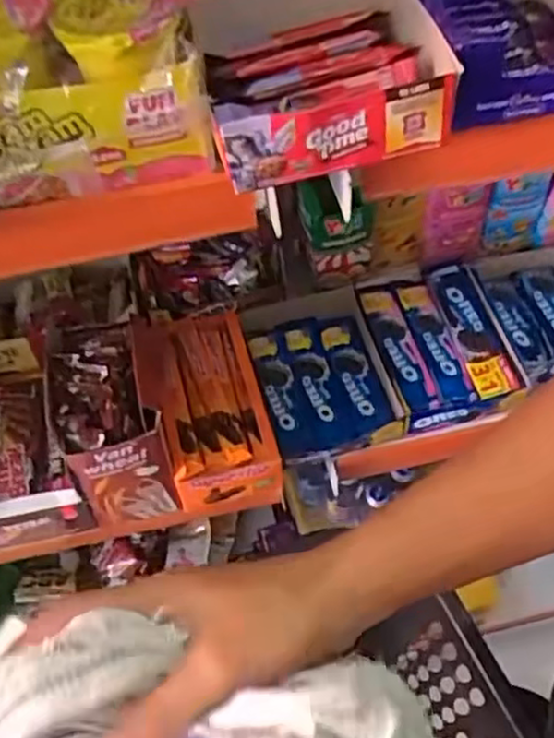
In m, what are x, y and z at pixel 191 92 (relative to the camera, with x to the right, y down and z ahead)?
(-0.045, -0.146, 0.397)

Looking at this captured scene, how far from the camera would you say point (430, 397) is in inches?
30.59

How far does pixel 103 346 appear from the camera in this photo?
68.6cm

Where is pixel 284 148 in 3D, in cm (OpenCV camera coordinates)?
(0.5, -12.4, 41.8)

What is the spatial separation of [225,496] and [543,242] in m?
0.509

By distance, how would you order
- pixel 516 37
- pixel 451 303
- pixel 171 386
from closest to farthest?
1. pixel 516 37
2. pixel 171 386
3. pixel 451 303

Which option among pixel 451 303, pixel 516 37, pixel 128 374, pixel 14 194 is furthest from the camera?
pixel 451 303

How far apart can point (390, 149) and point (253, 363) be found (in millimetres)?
400

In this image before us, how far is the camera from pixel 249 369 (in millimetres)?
789

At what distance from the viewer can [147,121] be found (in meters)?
0.407

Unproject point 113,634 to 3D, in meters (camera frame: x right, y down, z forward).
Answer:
(-0.062, 0.101, 0.271)

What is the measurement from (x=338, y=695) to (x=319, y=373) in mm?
591

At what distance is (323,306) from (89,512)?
35.2cm

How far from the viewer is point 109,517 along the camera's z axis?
0.722 metres

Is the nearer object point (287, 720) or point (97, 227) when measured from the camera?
point (287, 720)

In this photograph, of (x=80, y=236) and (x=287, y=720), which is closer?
(x=287, y=720)

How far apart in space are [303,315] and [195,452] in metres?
0.237

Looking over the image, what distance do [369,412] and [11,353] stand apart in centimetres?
38.6

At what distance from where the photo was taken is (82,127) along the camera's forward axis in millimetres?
403

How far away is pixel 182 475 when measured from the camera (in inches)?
27.21

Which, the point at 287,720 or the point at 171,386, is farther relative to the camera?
the point at 171,386

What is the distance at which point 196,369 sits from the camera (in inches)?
30.55

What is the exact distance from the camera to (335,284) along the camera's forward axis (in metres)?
0.882
